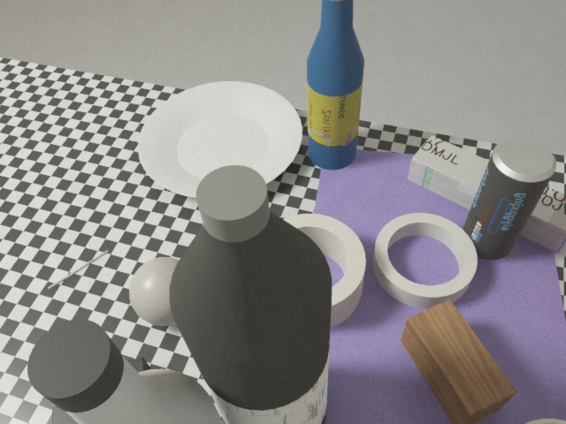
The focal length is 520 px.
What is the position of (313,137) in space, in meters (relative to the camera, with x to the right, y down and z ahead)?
(0.036, -0.087, 0.607)

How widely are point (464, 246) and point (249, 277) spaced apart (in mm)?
359

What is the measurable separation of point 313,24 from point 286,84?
424mm

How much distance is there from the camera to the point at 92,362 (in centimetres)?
18.6

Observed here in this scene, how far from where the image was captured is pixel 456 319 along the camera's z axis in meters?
0.456

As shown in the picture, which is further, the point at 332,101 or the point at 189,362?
the point at 332,101

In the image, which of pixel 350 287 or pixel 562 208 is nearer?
pixel 350 287

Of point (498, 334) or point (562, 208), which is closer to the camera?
point (498, 334)

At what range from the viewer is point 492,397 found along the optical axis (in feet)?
1.359

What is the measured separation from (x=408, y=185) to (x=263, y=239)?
41.8cm

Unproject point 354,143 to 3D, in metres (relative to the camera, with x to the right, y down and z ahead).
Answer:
(0.084, -0.081, 0.615)

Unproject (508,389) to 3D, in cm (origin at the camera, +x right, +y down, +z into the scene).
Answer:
(18.0, 14.2, 41.8)

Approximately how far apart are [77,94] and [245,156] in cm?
28.8

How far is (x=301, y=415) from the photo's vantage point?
347 millimetres

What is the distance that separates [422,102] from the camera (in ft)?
6.509

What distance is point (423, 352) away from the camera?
454mm

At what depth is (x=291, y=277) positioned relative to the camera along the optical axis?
0.805 ft

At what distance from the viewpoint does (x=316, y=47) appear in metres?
0.521

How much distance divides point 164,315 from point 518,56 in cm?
208.5

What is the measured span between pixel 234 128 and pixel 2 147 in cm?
31.3

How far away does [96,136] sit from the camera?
0.694 metres
